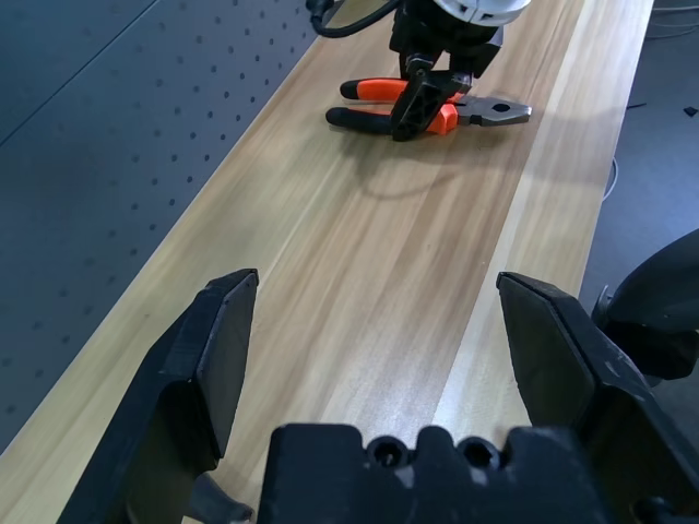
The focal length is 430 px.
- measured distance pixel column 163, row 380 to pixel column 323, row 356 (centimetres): 19
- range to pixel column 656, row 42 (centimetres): 116
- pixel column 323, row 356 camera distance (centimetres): 26
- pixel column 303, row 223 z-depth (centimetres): 32
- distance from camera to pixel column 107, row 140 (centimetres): 27
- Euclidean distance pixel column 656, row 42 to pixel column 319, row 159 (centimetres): 128
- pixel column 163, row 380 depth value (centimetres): 8
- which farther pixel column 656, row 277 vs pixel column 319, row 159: pixel column 656, row 277
